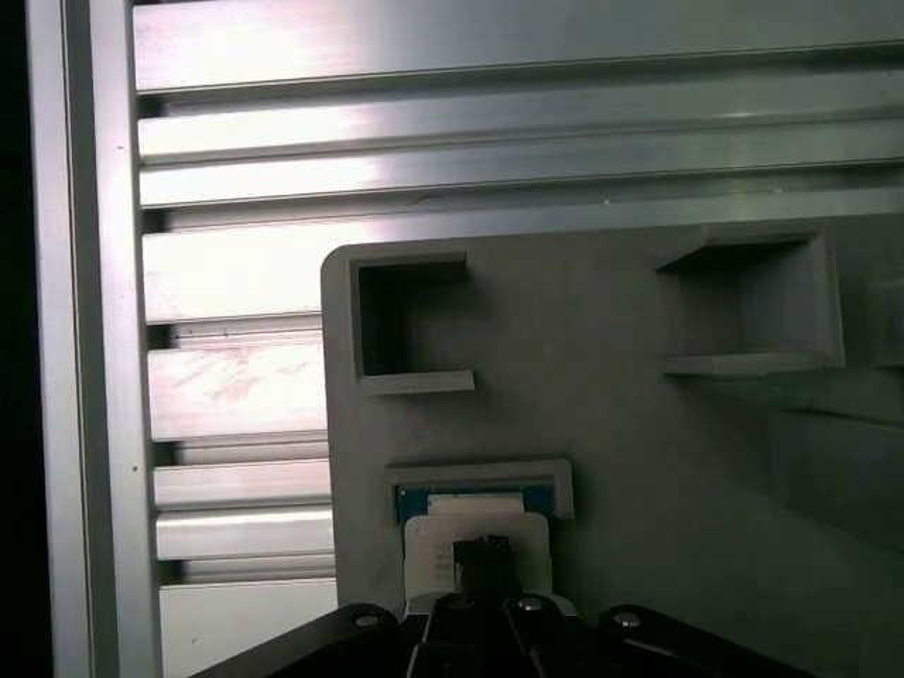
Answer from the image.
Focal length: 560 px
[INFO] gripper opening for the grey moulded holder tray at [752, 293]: 49 millimetres
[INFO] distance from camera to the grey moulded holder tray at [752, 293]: 171 millimetres
